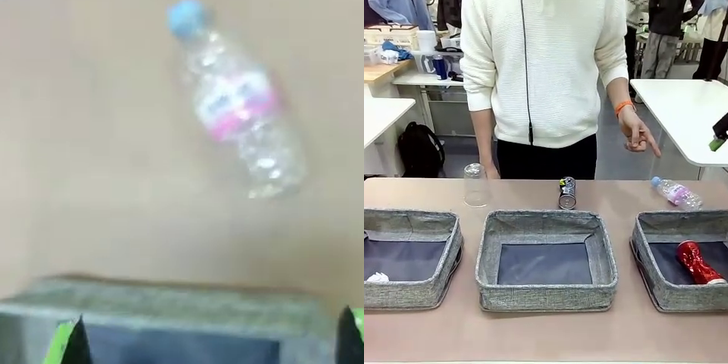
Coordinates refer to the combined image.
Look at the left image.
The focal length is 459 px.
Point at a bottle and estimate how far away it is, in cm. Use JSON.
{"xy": [237, 111], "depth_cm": 32.9}
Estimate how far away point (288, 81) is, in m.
0.362
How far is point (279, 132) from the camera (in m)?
0.342
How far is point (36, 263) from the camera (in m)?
0.410
